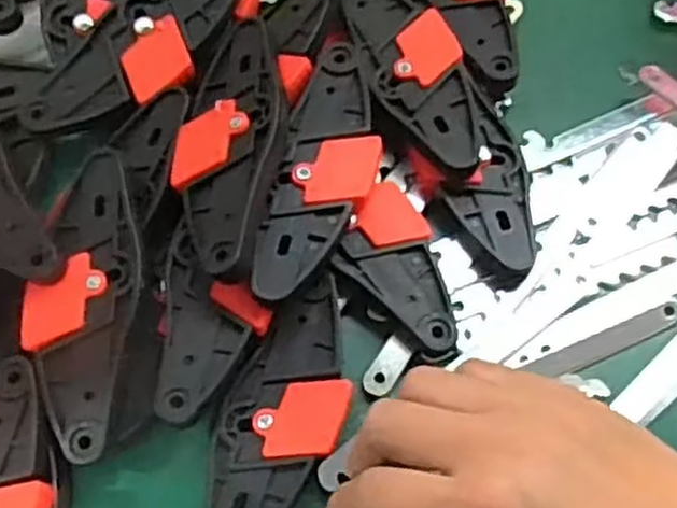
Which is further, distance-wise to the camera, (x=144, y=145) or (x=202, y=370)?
(x=144, y=145)

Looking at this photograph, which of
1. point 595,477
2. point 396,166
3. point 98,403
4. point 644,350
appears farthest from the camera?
point 396,166

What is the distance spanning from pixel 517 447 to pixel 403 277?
113mm

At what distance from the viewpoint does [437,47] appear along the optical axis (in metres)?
0.393

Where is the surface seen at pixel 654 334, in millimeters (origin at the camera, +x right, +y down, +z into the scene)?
(140, 35, 369)

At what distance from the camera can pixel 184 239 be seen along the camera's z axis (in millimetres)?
354

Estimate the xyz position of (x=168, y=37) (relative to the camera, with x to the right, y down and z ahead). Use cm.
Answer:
(-7.7, -9.8, 39.1)

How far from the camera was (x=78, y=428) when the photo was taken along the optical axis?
1.076 ft

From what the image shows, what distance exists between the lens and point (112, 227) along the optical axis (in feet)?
1.155

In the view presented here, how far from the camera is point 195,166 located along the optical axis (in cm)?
36.0

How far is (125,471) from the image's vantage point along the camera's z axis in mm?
345

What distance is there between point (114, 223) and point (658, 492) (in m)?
0.230

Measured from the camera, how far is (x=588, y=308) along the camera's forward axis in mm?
372

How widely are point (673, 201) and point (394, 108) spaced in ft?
0.456

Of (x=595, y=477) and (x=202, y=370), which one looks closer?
(x=595, y=477)

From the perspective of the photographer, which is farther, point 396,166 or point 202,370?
point 396,166

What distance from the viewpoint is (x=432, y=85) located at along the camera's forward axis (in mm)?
385

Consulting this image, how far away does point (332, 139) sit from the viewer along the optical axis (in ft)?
1.208

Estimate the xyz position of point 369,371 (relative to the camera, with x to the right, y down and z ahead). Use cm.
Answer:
(1.3, 5.0, 35.8)

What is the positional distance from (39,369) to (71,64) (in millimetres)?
141

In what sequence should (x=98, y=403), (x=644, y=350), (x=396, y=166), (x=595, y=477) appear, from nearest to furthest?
1. (x=595, y=477)
2. (x=98, y=403)
3. (x=644, y=350)
4. (x=396, y=166)

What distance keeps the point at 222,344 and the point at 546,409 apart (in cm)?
13.3

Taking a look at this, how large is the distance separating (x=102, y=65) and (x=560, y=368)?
244 millimetres
